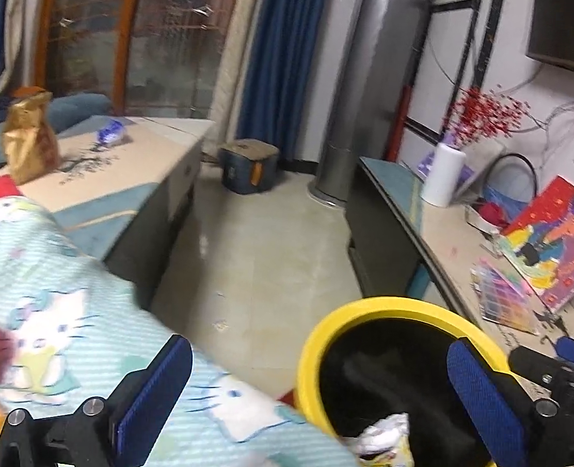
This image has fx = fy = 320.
the camera and the spot at pixel <188, 374> less than 10 inches apart?
=> yep
Depth order question: does the low table at <137, 172> come after the pale blue cat-print blanket at <80, 327> going away from the camera?
=> yep
Which one is more distant from the lens: the spot at pixel <309, 42> or the spot at pixel <87, 172>?
=> the spot at pixel <309, 42>
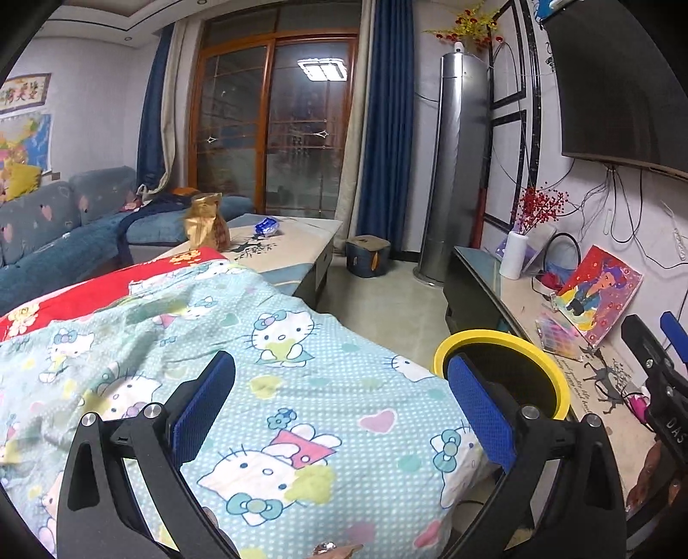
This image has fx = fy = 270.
the camera and the gold snack bag at <205, 224> less than 80 inches apart?
=> yep
Depth order question: does the bin at <503, 344> come after the blue cartoon-print blanket at <275, 387> going away from the camera?
=> yep
Which one is more distant from the lens: the spot at pixel <545, 366> or the spot at pixel <181, 325>?
=> the spot at pixel <545, 366>
